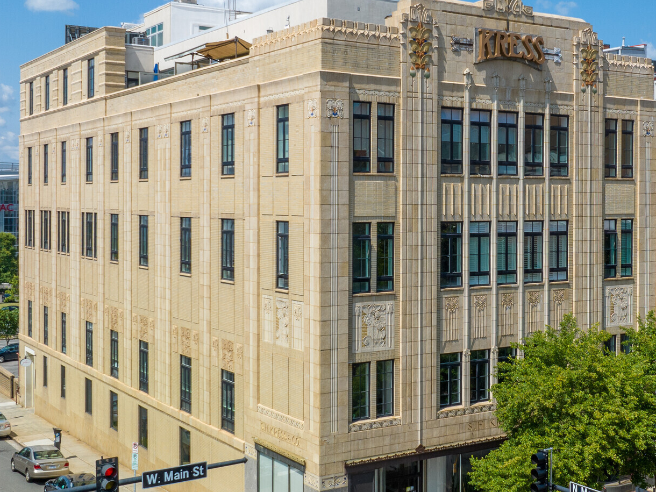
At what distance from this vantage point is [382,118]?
29207 millimetres

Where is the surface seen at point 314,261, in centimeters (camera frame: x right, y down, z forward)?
(-45, 51, 2808)

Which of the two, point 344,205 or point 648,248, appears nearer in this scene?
point 344,205

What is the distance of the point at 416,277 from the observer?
29.7 metres

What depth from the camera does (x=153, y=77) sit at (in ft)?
153

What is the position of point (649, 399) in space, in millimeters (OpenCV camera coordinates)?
(10340, 4922, 27023)

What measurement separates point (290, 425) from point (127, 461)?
1575 cm

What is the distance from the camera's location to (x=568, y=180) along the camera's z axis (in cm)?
3335

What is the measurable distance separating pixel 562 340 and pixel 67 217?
33.1m

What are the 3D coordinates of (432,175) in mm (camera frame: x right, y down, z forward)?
(3695, -2489, 29904)

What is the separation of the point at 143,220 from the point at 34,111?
62.8 feet

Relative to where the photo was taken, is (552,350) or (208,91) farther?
(208,91)

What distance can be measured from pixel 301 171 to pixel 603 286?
14.0 meters

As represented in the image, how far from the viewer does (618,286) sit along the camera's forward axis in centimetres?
3513

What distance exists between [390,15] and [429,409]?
14.3 m

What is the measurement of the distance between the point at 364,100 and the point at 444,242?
5.90 m

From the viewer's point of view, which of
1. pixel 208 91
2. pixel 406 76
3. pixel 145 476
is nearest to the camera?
pixel 145 476

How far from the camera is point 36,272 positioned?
183 feet

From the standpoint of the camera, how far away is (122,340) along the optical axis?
43.0 metres

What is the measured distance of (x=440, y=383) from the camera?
1193 inches

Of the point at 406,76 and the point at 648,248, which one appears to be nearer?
the point at 406,76

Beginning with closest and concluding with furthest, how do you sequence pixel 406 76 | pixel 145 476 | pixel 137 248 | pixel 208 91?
pixel 145 476, pixel 406 76, pixel 208 91, pixel 137 248

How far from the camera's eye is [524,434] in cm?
2734
